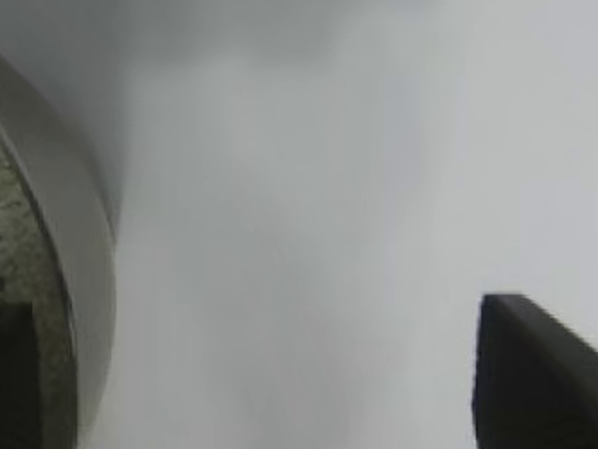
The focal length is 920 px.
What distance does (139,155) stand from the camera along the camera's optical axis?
307 mm

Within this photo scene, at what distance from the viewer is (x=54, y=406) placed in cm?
30.8

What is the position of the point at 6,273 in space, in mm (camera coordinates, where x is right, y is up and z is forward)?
(-102, -17, 319)

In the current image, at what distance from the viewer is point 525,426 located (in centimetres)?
10.7

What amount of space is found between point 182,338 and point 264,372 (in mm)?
30

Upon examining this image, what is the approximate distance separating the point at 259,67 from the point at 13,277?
114 millimetres

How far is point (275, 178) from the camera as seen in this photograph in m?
0.301

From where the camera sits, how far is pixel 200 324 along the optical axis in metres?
0.314

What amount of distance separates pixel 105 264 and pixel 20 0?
10.1cm

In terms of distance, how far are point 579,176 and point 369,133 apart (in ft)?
0.210

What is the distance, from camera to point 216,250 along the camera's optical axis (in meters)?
0.308

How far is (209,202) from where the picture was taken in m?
0.306

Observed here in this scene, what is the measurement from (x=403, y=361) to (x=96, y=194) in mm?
111

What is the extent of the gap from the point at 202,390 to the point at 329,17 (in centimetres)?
13.2

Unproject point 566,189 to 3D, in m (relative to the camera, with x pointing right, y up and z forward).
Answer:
(0.081, 0.011, 0.286)

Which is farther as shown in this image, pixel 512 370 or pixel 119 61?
pixel 119 61

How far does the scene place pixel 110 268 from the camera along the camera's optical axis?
28.2 cm

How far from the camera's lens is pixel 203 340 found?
315 mm

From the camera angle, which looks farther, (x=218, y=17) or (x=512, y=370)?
(x=218, y=17)

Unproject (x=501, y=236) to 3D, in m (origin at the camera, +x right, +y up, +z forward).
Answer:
(0.062, -0.003, 0.292)
